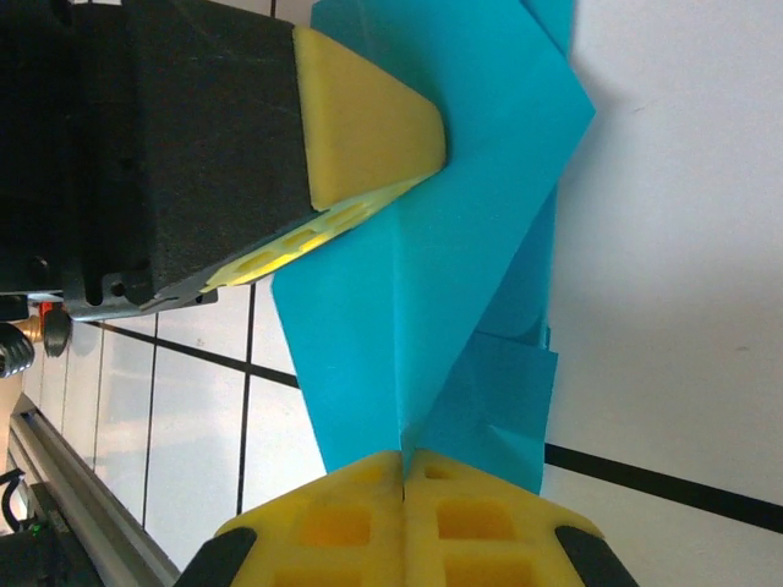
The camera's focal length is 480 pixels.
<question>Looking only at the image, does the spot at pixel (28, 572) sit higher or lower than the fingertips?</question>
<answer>The spot at pixel (28, 572) is lower in the image.</answer>
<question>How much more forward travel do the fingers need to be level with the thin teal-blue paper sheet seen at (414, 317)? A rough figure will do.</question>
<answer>3 centimeters from the fingertips.</answer>
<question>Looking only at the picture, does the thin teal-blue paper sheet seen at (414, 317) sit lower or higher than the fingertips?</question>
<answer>In the picture, the thin teal-blue paper sheet seen at (414, 317) appears higher than the fingertips.</answer>
